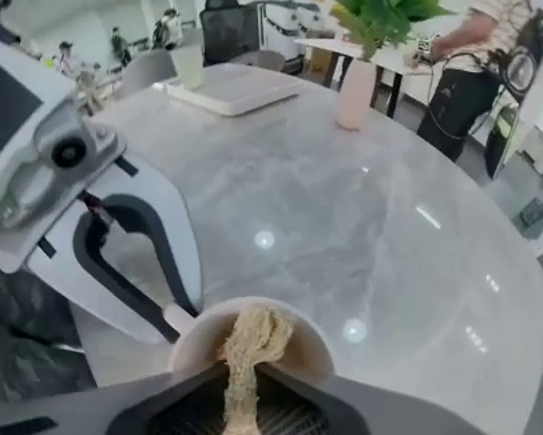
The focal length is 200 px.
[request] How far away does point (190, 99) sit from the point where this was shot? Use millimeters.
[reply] 438 mm
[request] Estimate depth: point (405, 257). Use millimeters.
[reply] 217 mm
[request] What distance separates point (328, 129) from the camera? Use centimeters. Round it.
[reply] 37 cm
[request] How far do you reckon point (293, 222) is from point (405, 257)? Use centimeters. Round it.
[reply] 14 cm
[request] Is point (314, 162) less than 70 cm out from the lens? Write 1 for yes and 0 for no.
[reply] 1
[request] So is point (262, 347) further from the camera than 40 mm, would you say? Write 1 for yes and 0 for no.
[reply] 1
